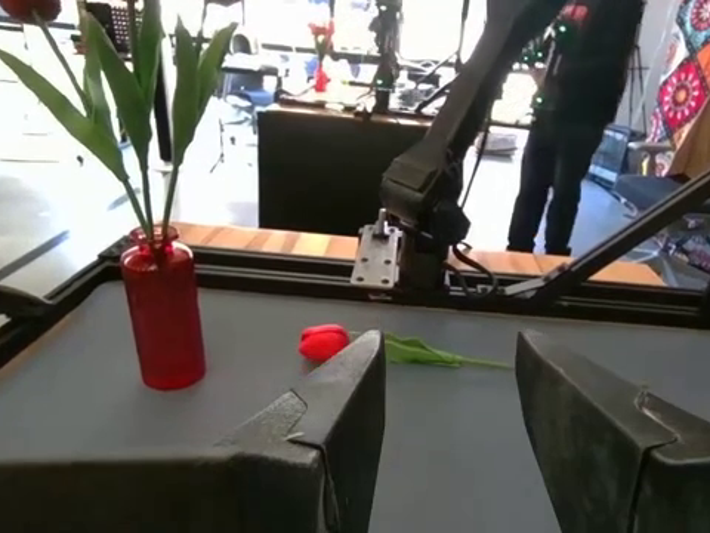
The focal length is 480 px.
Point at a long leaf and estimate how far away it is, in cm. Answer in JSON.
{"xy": [187, 59], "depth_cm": 30.9}
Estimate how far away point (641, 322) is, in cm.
57.6
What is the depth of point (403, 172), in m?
0.52
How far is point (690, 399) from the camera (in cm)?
45.3
